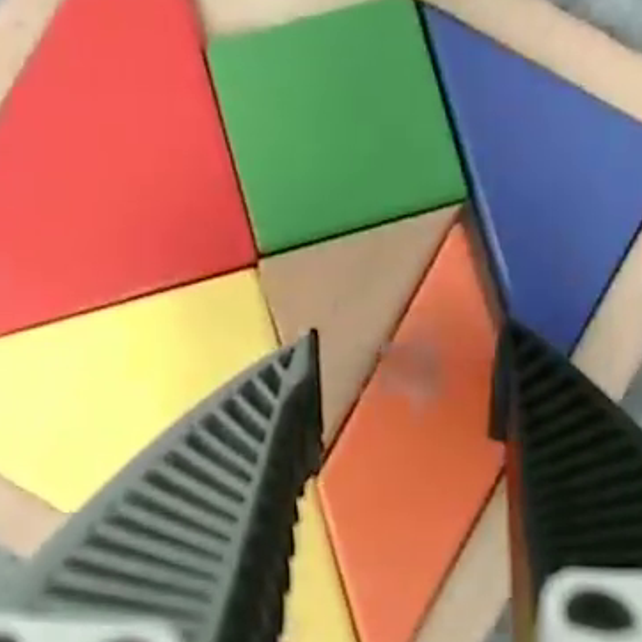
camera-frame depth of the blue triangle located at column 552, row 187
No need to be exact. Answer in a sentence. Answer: The picture puts the blue triangle located at column 552, row 187 at a depth of 132 millimetres.
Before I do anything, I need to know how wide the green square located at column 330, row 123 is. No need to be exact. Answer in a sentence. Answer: The real-world width of the green square located at column 330, row 123 is close to 36 millimetres.
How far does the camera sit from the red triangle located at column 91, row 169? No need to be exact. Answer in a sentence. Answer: The red triangle located at column 91, row 169 appears at a camera distance of 132 millimetres.
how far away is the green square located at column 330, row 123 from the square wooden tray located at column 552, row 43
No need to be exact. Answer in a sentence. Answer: The direct distance between the square wooden tray located at column 552, row 43 and the green square located at column 330, row 123 works out to 39 millimetres.
